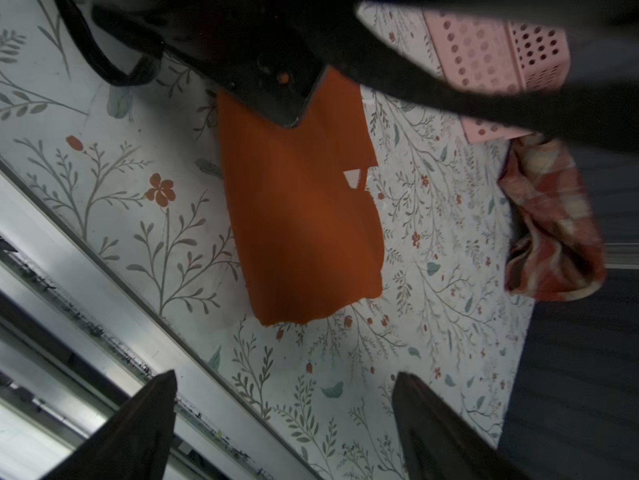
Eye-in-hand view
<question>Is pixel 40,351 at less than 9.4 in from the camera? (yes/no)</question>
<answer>Yes</answer>
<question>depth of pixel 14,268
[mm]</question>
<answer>Approx. 127 mm</answer>
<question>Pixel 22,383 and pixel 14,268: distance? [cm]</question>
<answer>Approx. 5.6 cm</answer>
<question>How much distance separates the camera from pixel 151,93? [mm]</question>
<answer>Approx. 165 mm</answer>
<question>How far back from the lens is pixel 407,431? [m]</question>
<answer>Approx. 0.095 m</answer>
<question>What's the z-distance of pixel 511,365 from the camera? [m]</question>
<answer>Approx. 0.505 m</answer>
